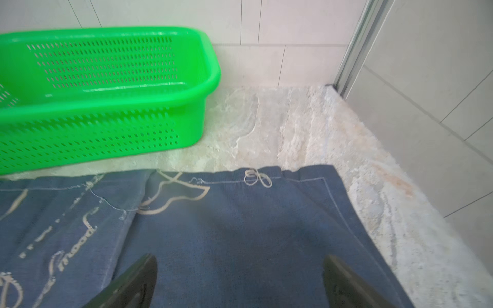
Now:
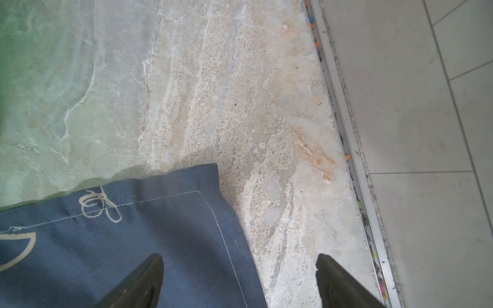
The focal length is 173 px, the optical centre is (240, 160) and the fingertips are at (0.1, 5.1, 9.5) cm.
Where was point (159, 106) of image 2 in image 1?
[289, 143]
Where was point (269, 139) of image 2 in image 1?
[360, 167]
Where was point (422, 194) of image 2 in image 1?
out of view
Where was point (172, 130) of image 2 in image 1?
[297, 154]
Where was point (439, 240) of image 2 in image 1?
out of view
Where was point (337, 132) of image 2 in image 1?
[404, 171]
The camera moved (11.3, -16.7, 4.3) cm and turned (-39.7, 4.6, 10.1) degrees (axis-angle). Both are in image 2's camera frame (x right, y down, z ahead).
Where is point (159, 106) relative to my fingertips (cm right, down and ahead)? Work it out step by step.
Match in image 1: (289, 143)
Lens distortion: small
Without the rotation = (289, 143) rotated by (39.7, -4.6, -10.1) degrees = (272, -25)
Disparity in y = -25 - 106 = -131 px
Pixels from centre = -25 - 160 = -185 px
Depth = (focal length × move down - pixels from centre × move ahead) / disparity = (173 × (-16.7) - (-185) × 4.3) / (-131) = (-2889.1 - (-795.5)) / (-131) = -2093.6 / (-131) = 16.0 cm
Right of the camera ≈ -7.5 cm
Down from the camera ≈ -4.7 cm
Offset = (right, down, depth) - fingertips = (-7.5, -4.7, 16.0) - (0.1, 5.1, 9.5) = (-7.6, -9.8, 6.5) cm
Would the fingertips close on that exact spot? no
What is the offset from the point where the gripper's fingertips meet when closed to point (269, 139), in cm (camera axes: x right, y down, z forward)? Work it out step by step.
Match in image 1: (360, 167)
Lens distortion: small
Without the rotation = (360, 167) rotated by (39.7, -4.6, -10.1) degrees = (359, 3)
Disparity in y = 3 - 139 = -136 px
Pixels from centre = 3 - 160 = -157 px
Depth = (focal length × move down - pixels from centre × move ahead) / disparity = (173 × (-16.7) - (-157) × 4.3) / (-136) = (-2889.1 - (-675.1)) / (-136) = -2214 / (-136) = 16.3 cm
Right of the camera ≈ 2.8 cm
Down from the camera ≈ -1.8 cm
Offset = (right, down, depth) - fingertips = (2.8, -1.8, 16.3) - (0.1, 5.1, 9.5) = (2.7, -6.9, 6.8) cm
Would the fingertips close on that exact spot? no
